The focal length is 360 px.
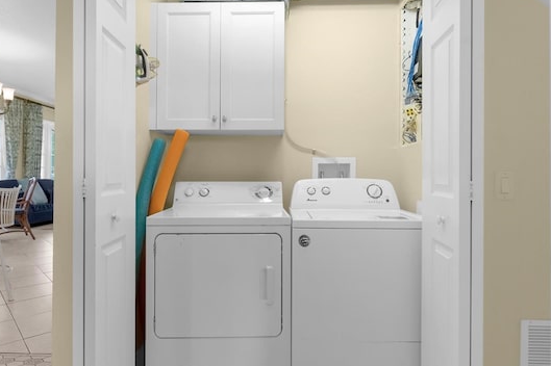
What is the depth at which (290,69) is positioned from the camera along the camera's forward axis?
7.79ft

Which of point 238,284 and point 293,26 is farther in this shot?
point 293,26

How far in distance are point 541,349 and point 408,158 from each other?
3.69 feet

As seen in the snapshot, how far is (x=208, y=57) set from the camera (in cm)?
205

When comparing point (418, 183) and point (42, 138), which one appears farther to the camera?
point (42, 138)

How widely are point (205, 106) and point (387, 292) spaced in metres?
1.38

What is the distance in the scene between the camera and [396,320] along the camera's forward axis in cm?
163

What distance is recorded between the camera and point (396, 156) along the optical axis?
92.9 inches

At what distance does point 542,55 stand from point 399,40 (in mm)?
1078

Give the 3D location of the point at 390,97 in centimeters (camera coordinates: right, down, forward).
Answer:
(76, -57, 237)

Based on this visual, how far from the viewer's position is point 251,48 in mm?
2047

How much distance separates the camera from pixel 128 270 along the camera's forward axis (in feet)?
5.02

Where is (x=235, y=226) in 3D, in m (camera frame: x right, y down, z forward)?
(-0.18, 0.20, 1.64)

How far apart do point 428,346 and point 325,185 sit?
0.99 metres

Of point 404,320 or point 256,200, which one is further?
point 256,200

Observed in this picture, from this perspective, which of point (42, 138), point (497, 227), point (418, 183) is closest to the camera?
point (497, 227)

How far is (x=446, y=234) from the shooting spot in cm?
136

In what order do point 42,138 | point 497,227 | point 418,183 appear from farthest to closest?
point 42,138, point 418,183, point 497,227

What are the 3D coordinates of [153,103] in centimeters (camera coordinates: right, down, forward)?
(-71, -46, 204)

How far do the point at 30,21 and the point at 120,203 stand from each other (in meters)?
3.36

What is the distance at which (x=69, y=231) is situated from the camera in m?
1.29

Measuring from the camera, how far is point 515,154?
1394 millimetres

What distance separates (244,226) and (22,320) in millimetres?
2064
